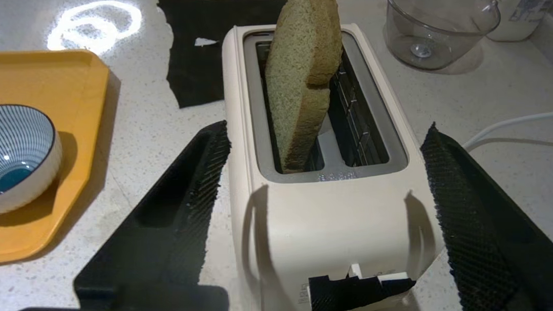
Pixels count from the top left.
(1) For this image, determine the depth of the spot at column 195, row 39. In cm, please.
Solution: 51.1
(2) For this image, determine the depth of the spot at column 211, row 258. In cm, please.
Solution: 31.3
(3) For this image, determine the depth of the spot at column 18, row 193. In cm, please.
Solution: 30.2
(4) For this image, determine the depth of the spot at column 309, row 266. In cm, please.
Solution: 15.4
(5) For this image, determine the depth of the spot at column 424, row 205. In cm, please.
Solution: 16.2
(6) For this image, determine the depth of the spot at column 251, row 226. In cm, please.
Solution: 15.9
